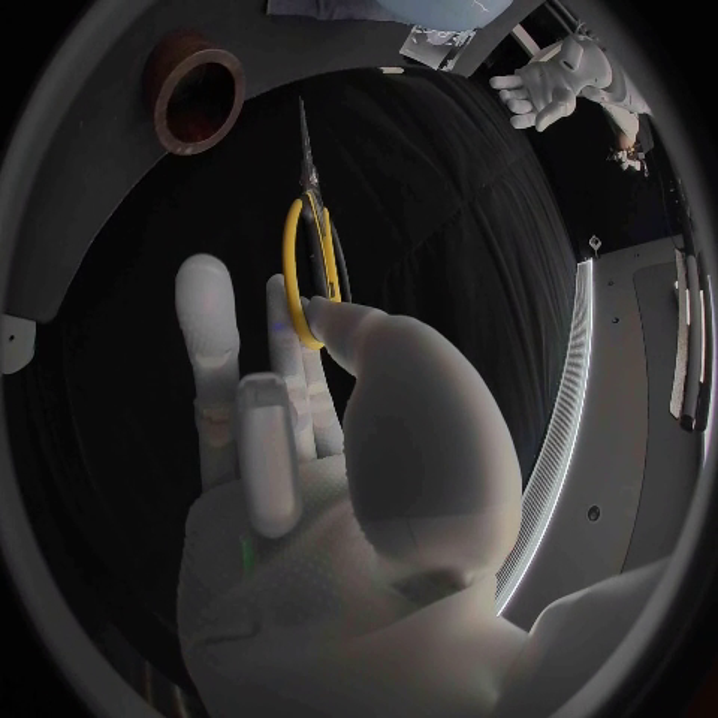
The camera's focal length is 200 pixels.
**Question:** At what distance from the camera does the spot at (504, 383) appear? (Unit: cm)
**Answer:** ~79 cm.

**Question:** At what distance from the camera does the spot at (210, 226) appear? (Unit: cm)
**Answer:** ~43 cm.

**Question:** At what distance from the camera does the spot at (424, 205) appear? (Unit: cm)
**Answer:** ~65 cm.

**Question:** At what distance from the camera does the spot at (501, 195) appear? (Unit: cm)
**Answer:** ~82 cm.

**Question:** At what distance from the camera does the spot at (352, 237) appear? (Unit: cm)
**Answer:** ~56 cm.

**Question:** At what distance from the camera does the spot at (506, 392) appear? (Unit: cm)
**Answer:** ~80 cm.

